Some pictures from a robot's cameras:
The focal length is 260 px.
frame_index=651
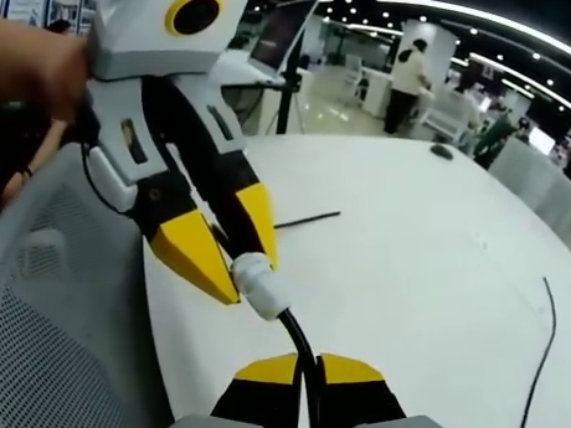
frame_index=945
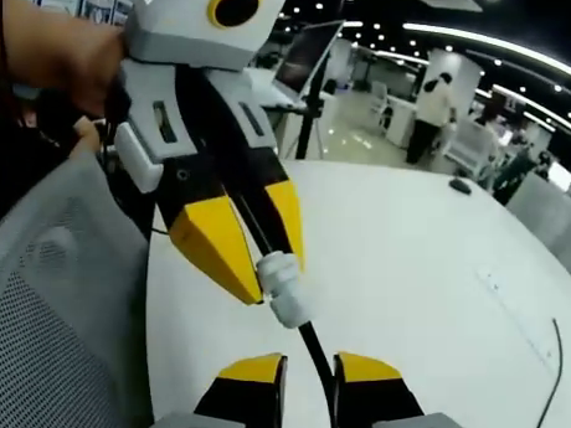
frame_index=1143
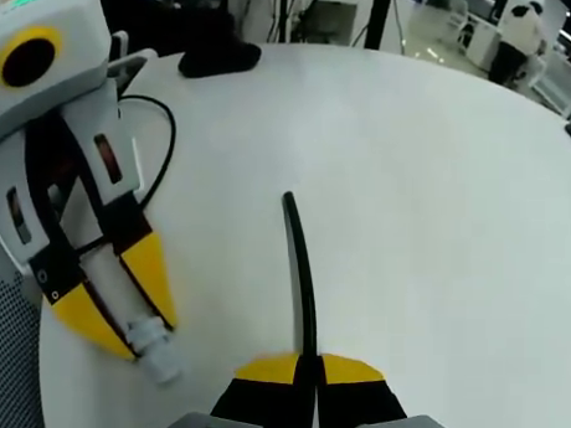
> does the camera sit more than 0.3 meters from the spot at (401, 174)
No
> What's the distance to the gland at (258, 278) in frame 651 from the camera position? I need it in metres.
~0.118 meters
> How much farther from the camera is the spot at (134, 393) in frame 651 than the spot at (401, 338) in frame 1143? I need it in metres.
0.053 meters
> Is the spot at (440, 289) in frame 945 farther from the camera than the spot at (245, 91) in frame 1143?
Yes
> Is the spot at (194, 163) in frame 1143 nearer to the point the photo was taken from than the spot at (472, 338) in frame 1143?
No
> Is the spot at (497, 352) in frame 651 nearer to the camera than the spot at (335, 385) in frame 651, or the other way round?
The spot at (335, 385) in frame 651
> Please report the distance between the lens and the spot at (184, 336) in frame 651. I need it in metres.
~0.238 meters
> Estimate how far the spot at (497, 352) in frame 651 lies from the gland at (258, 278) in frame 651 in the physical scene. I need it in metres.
~0.381 meters
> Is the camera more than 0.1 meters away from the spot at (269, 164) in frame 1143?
Yes
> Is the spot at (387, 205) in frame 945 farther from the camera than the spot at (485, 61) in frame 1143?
No
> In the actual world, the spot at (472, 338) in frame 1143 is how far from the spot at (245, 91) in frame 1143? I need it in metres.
~0.290 meters
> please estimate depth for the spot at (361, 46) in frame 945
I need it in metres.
~4.991 meters
